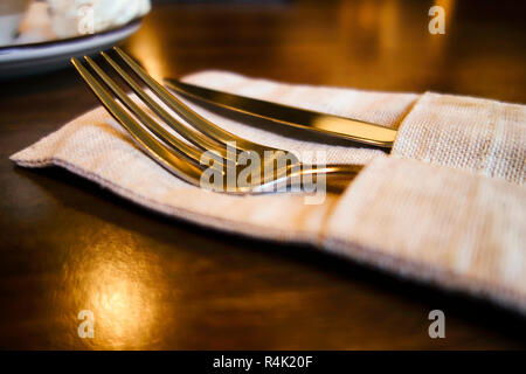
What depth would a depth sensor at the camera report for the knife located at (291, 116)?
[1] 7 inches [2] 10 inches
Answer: [1] 7 inches
